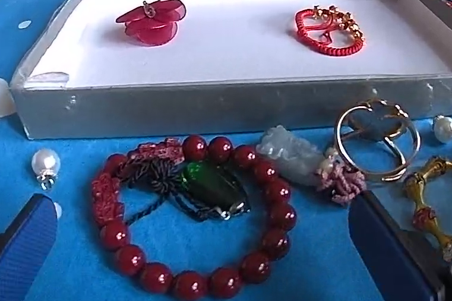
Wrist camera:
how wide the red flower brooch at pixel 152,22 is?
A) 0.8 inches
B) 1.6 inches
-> B
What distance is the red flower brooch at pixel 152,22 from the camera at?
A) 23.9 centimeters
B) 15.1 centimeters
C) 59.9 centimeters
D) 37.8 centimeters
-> A
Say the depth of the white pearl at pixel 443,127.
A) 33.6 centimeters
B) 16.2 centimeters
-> B
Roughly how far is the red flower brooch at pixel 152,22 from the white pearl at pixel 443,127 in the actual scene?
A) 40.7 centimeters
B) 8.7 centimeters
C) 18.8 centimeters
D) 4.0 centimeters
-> C
